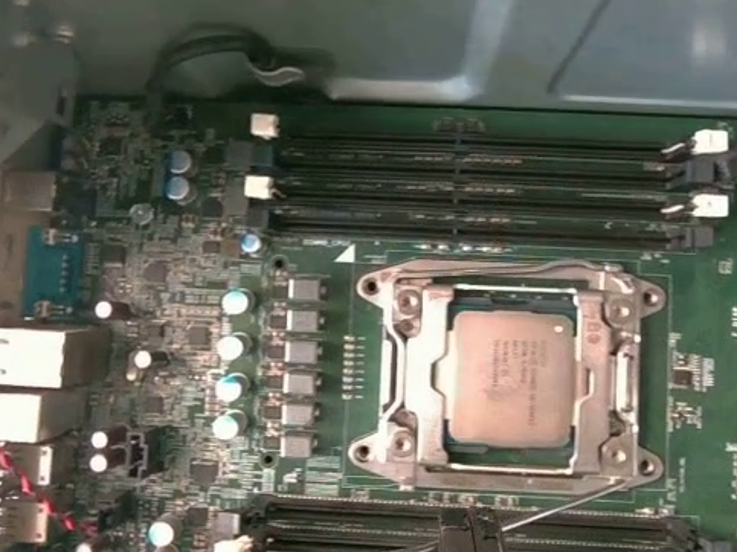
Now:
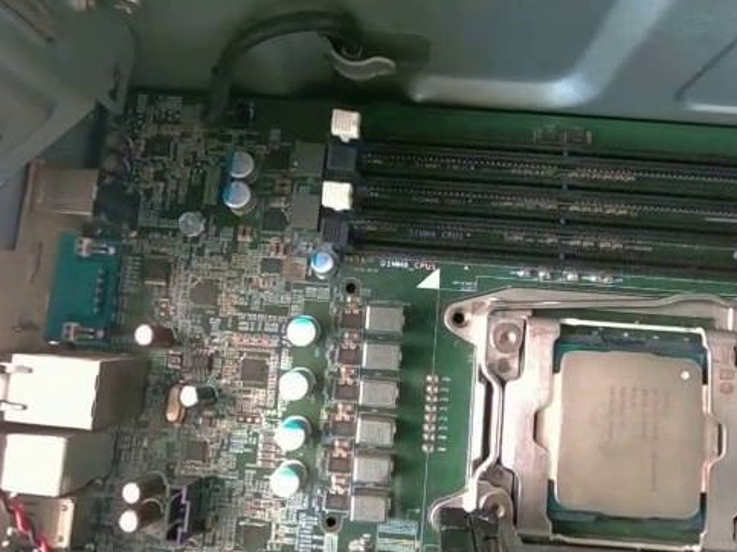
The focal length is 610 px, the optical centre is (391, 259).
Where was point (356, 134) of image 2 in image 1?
[274, 134]
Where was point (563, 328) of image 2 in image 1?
[457, 292]
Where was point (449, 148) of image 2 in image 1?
[359, 140]
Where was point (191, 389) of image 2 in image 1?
[145, 353]
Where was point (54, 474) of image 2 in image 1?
[32, 425]
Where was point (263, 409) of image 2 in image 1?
[208, 368]
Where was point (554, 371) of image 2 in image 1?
[448, 329]
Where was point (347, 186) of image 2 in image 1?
[266, 180]
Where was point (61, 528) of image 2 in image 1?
[42, 469]
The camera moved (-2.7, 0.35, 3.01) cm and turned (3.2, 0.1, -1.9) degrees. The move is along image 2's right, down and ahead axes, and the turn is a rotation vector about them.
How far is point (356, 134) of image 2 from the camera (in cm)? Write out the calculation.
Match in image 1: (274, 134)
Lens distortion: small
Without the rotation = (274, 134) rotated by (-3.2, -0.1, 1.9) degrees = (278, 165)
Disparity in x = 278 - 356 = -78 px
Pixels from centre = 278 - 391 = -113 px
Depth = (focal length * move right - pixels from centre * move ahead) / disparity = (610 * (-2.7) - (-113) * 3.01) / (-78) = (-1647 - (-340.13)) / (-78) = -1306.87 / (-78) = 16.8 cm
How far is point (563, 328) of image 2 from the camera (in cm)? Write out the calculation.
Match in image 1: (457, 292)
Lens distortion: small
Without the rotation = (457, 292) rotated by (-3.2, -0.1, 1.9) degrees = (455, 328)
Disparity in x = 455 - 563 = -108 px
Pixels from centre = 455 - 391 = 64 px
Depth = (focal length * move right - pixels from centre * move ahead) / disparity = (610 * (-2.7) - 64 * 3.01) / (-108) = (-1647 - 192.64) / (-108) = -1839.64 / (-108) = 17.0 cm
